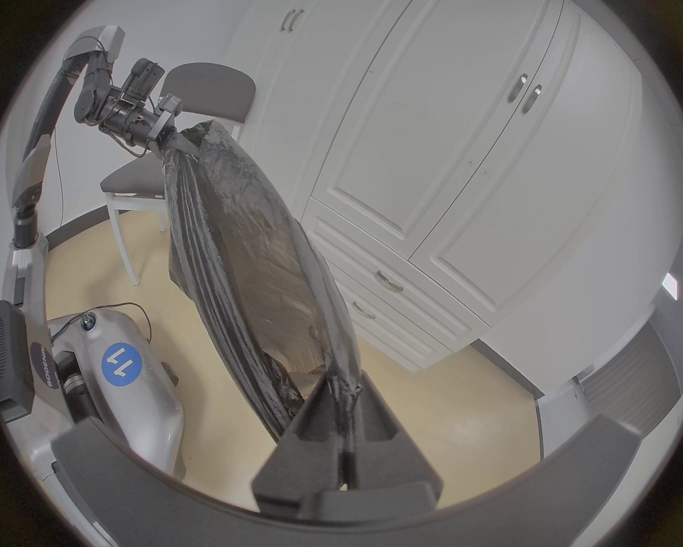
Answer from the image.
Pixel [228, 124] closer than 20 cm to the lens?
No
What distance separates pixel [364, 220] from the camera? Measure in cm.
57 cm
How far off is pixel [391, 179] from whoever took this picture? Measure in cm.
48 cm
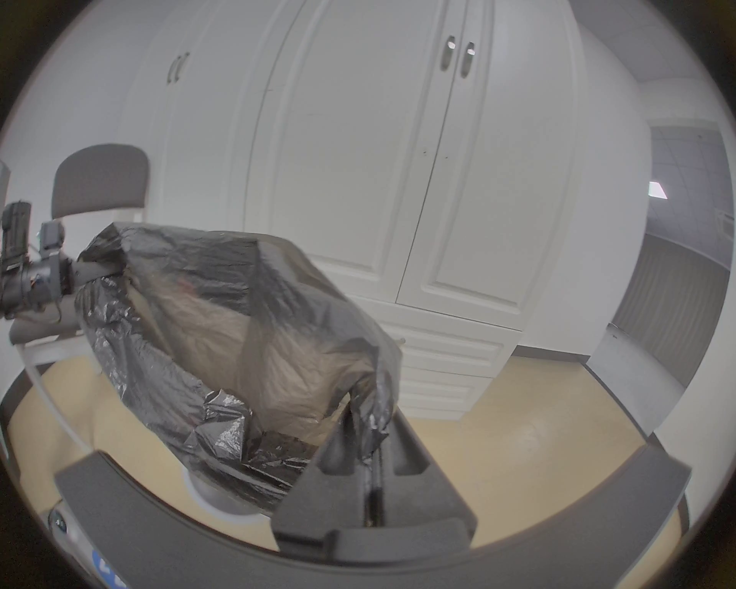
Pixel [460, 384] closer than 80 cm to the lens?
Yes
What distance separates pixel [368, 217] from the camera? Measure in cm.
40 cm
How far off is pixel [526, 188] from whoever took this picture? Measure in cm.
34 cm
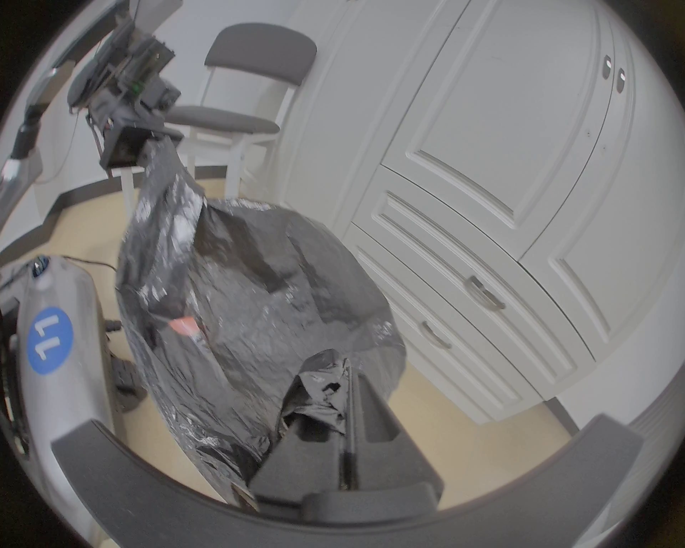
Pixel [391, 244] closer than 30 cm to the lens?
No
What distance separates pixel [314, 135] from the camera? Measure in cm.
52 cm
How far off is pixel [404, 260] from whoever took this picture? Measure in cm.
47 cm
